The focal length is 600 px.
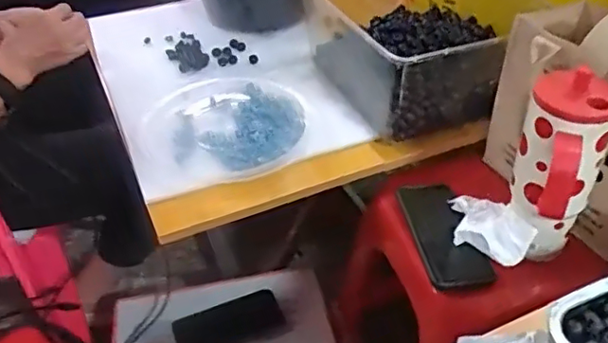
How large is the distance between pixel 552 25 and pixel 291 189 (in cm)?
39.1

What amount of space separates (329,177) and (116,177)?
1.059 feet

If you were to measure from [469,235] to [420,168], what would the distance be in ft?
0.602

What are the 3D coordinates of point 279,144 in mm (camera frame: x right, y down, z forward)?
(-31, -35, 781)

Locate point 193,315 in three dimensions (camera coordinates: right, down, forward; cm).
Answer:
(-17.4, 22.8, 97.6)

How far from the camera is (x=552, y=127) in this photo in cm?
59.4

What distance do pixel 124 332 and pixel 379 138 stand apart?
0.496 metres

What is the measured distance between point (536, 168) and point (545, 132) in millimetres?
45

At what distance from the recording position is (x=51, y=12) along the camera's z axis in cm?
84.5

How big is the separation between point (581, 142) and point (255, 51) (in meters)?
0.571

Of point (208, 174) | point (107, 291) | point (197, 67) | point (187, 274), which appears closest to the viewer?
point (208, 174)

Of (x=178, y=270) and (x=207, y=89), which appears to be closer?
(x=207, y=89)

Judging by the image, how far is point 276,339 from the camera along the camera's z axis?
3.098 ft

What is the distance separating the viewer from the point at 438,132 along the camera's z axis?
81.0cm

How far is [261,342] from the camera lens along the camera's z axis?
37.04 inches

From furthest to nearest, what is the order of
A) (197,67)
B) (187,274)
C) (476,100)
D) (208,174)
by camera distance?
1. (187,274)
2. (197,67)
3. (476,100)
4. (208,174)

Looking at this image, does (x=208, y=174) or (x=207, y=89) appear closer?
(x=208, y=174)

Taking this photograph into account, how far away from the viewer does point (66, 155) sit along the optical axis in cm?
92.7

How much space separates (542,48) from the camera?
68.1 centimetres

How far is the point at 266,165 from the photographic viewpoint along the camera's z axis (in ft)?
2.471

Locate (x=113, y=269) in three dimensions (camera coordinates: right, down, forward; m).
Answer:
(-0.343, 0.176, 1.113)

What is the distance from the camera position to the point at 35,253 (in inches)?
35.84

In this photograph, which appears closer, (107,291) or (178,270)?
(107,291)
